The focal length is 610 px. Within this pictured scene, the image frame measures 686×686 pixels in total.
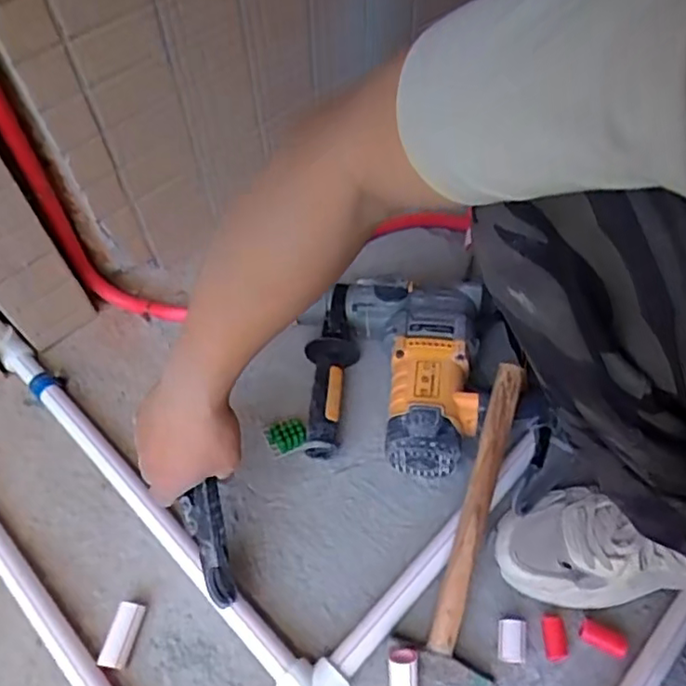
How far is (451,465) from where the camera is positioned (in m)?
0.640

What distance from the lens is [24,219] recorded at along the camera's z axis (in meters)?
0.624

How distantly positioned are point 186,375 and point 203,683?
31.6 cm

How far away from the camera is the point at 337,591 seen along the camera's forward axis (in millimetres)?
613

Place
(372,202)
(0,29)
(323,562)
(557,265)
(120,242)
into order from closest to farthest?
(557,265)
(372,202)
(0,29)
(323,562)
(120,242)

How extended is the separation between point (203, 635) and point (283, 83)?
676 millimetres

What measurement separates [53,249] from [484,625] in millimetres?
596

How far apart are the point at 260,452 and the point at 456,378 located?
23.7 cm

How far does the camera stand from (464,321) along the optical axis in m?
0.733

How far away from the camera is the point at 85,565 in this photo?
2.068ft

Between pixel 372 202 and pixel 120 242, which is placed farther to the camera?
pixel 120 242

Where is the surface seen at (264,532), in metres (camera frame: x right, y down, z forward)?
(-0.083, 0.200, 0.650)

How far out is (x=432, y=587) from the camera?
0.610 meters

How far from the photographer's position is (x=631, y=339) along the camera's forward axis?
30.5 centimetres

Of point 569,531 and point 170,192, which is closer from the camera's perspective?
point 569,531

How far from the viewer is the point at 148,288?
827 mm

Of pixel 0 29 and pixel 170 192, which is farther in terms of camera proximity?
pixel 170 192

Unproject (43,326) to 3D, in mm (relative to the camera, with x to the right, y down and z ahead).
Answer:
(-361, -20, 739)

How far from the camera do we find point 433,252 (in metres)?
0.823

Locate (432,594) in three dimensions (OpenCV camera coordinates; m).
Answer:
(0.089, 0.249, 0.609)

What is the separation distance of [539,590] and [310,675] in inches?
9.01

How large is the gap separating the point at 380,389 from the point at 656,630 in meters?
0.376

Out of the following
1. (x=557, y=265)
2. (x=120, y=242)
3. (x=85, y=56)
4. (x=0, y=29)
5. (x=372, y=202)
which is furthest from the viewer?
(x=120, y=242)
